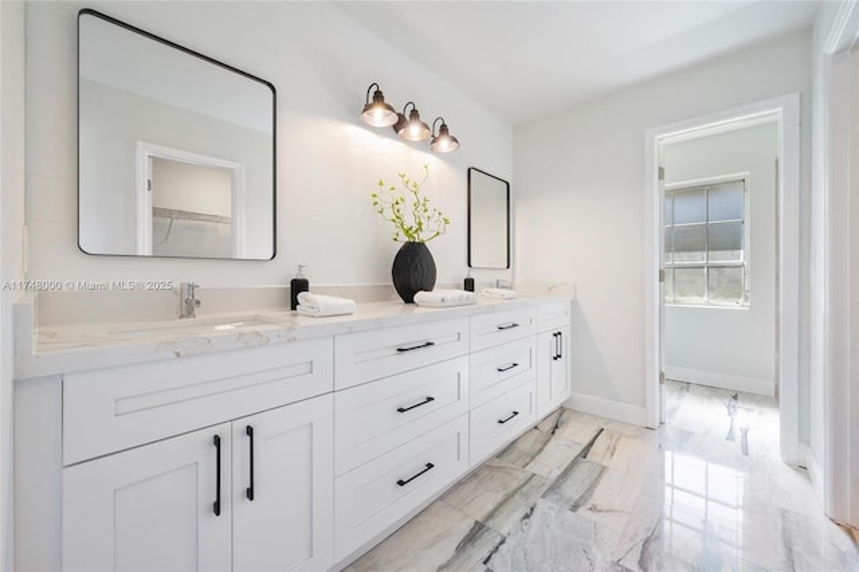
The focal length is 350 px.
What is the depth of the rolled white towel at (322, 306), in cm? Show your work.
Edges: (297, 302), (355, 310)
Actual span: about 22.3 cm
Span in pixels = sqrt((355 - 297)^2 + (310 - 302)^2) = 59 px
Depth = focal length * actual span / span in pixels = 350 * 22.3 / 59 = 132.3 cm
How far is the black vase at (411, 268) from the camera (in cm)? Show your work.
Edges: (413, 241), (413, 303)
Actual span: about 33.8 cm
Span in pixels = 303 - 241 = 62 px
Depth = focal length * actual span / span in pixels = 350 * 33.8 / 62 = 190.8 cm
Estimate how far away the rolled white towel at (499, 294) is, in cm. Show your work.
Edges: (481, 291), (516, 295)
Actual span: about 23.6 cm
Span in pixels = sqrt((516 - 481)^2 + (295 - 291)^2) = 35 px
Depth = focal length * actual span / span in pixels = 350 * 23.6 / 35 = 236.0 cm
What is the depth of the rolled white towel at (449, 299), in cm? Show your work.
Edges: (413, 298), (476, 298)
Actual span: about 30.8 cm
Span in pixels = 476 - 413 = 63 px
Depth = focal length * actual span / span in pixels = 350 * 30.8 / 63 = 171.1 cm
